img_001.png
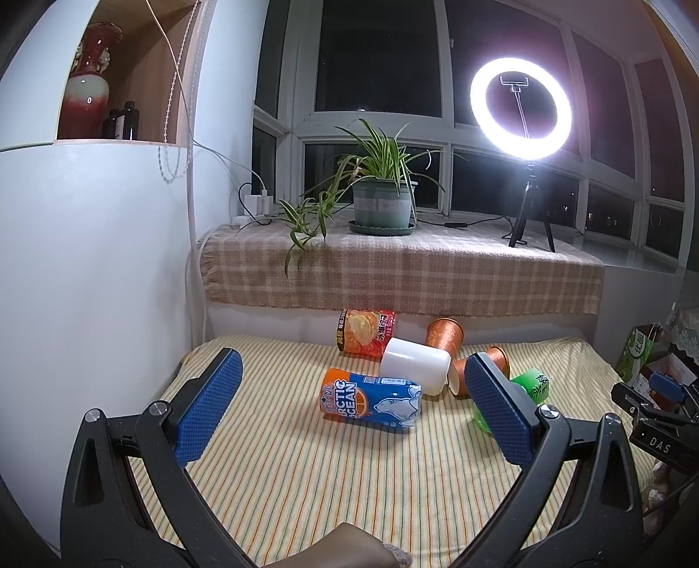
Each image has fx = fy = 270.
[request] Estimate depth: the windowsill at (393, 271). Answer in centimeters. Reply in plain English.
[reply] I'd estimate 48.0cm.
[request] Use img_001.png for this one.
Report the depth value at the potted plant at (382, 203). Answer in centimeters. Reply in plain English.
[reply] 53.9cm.
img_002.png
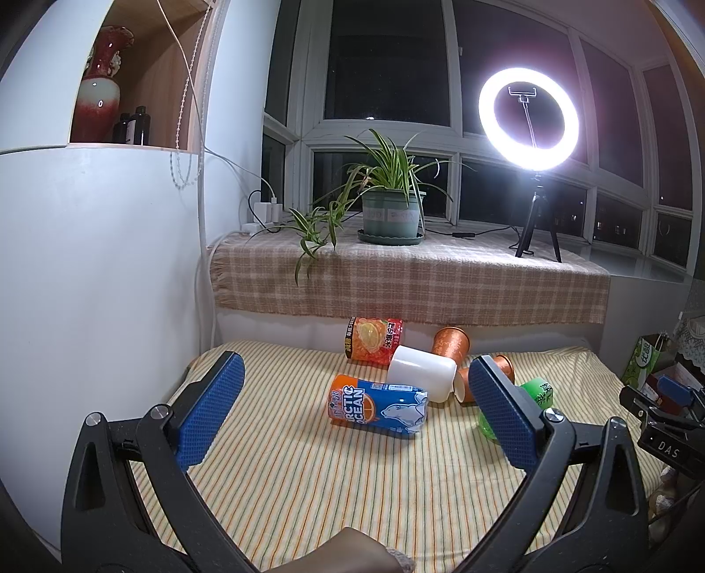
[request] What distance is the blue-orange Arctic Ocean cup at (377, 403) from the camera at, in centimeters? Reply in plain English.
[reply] About 31.1cm.
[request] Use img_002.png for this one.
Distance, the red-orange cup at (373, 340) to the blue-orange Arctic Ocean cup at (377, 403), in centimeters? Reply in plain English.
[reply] Close to 14.7cm.
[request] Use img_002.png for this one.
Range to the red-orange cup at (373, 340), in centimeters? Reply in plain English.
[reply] About 44.8cm from the camera.
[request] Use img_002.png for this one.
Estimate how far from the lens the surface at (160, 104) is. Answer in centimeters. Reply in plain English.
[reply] It's roughly 37.4cm from the lens.
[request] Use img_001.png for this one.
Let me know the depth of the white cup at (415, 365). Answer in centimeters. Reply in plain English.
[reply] About 35.7cm from the camera.
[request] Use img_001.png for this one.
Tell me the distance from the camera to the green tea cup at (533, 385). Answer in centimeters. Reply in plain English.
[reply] Somewhere near 29.2cm.
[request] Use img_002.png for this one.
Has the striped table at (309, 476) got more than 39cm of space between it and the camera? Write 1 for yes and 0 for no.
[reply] 0
